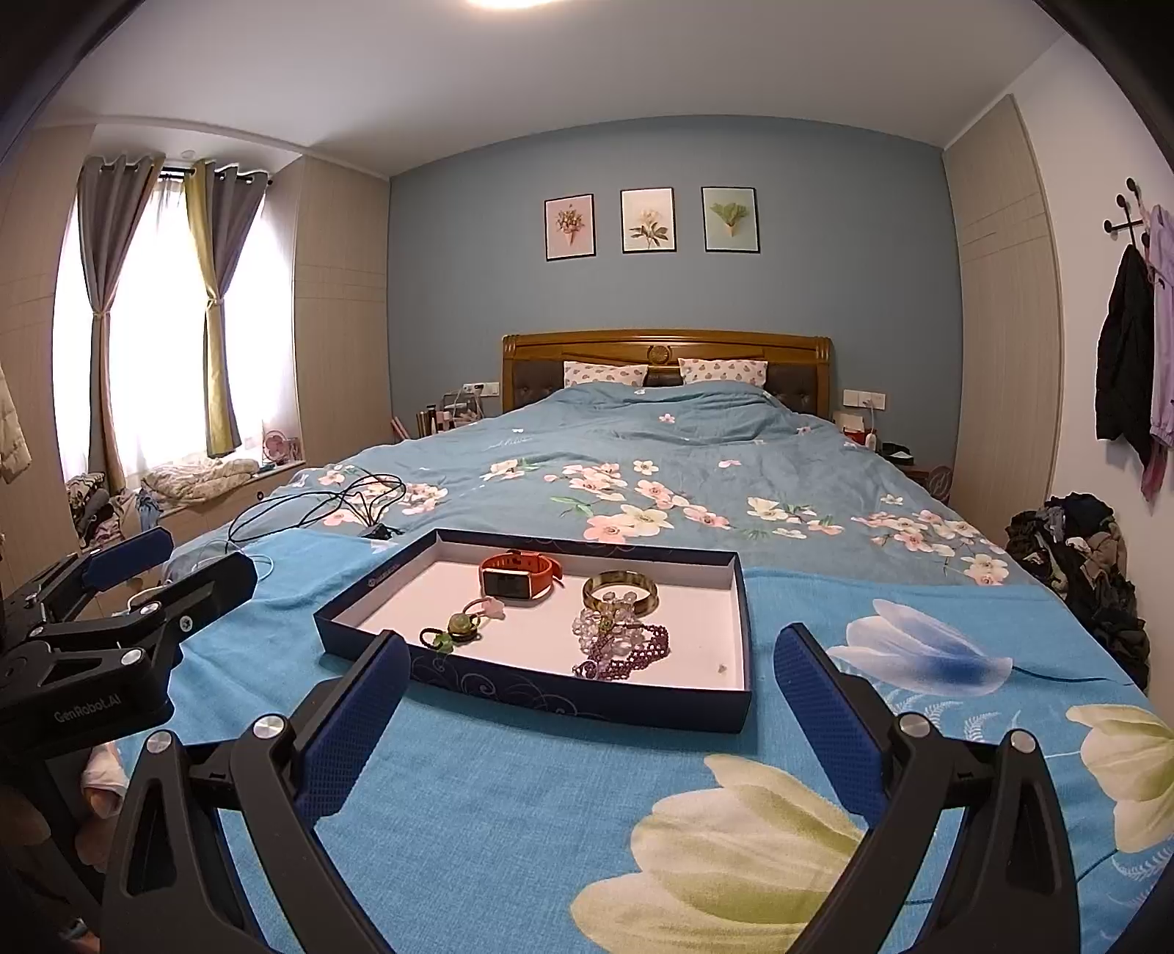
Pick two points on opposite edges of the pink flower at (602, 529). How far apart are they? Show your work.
Real span ≈ 6.8 cm
Edges: (586, 529), (632, 529)
Span in the image = 632 − 586 = 46 px
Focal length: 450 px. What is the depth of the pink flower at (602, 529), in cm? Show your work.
Depth = focal length × real span / span in the image = 450 × 6.8 / 46 = 66.5 cm
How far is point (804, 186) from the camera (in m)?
1.747
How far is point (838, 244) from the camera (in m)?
1.809
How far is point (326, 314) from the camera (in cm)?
217.8
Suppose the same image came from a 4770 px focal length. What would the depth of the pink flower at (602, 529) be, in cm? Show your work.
Depth = focal length × real span / span in the image = 4770 × 6.8 / 46 = 705.1 cm
